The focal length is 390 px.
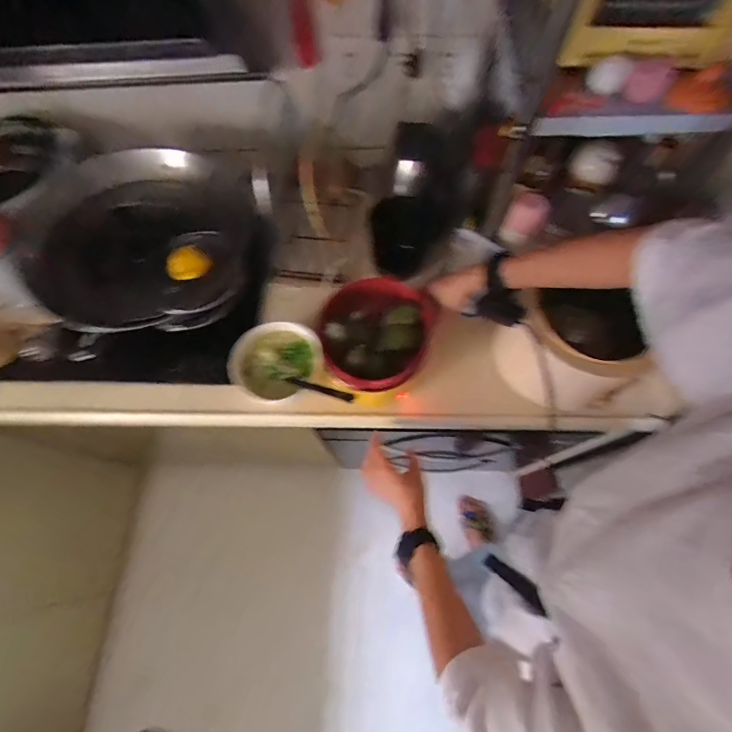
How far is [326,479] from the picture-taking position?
1240 mm

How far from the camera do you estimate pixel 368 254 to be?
79.1 centimetres

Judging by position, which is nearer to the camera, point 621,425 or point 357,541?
point 621,425

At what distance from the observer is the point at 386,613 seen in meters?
1.186

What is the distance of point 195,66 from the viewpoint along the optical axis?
2.067 feet

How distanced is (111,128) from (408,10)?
636 mm

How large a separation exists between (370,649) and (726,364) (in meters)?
1.243

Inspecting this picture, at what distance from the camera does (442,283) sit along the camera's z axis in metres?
0.574

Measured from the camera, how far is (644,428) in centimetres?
66.1

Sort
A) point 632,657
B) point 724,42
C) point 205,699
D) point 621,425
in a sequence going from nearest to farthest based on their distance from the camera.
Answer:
point 632,657 → point 724,42 → point 621,425 → point 205,699

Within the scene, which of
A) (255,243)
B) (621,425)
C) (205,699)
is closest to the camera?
(621,425)

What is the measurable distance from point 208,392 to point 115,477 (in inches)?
31.21

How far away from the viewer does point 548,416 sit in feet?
2.123

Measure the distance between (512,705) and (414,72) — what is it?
0.805m

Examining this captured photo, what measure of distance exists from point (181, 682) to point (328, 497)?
685 millimetres

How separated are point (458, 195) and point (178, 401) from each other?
1.947 ft

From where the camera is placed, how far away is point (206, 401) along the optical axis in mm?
682

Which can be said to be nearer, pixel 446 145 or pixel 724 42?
pixel 724 42

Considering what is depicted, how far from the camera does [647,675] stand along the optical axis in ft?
0.713

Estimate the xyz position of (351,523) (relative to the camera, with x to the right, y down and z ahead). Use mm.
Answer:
(-45, 495, 1227)

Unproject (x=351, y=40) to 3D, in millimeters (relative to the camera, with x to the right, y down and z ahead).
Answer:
(-24, -534, 640)

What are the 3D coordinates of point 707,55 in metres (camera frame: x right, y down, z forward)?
(0.413, -0.375, 0.472)

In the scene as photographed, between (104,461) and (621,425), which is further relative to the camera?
(104,461)
